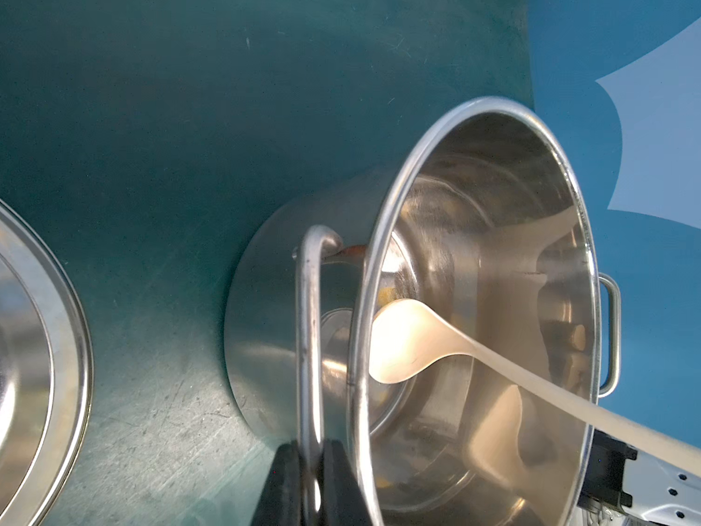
left or right of the jaws: the pot at 461,227
right

The pot at 461,227: how far in front of the fingers, along the direction the hand points?
216 millimeters

